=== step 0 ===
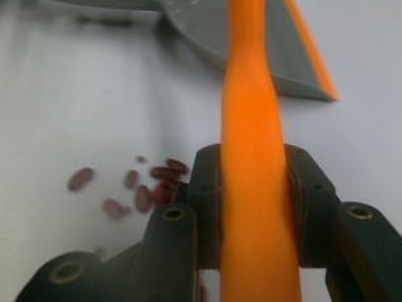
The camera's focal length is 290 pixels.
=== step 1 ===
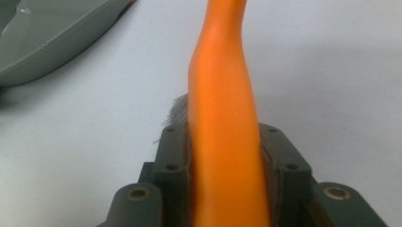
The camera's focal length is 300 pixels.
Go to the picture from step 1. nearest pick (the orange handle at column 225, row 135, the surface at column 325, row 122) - the orange handle at column 225, row 135
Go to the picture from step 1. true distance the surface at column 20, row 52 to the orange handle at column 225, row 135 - 28cm
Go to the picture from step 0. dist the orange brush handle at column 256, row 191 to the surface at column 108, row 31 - 24cm
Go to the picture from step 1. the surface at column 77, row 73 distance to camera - 24cm
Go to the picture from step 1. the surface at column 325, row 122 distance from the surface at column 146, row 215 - 11cm
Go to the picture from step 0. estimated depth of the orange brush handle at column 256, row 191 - 8cm
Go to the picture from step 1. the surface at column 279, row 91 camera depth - 16cm
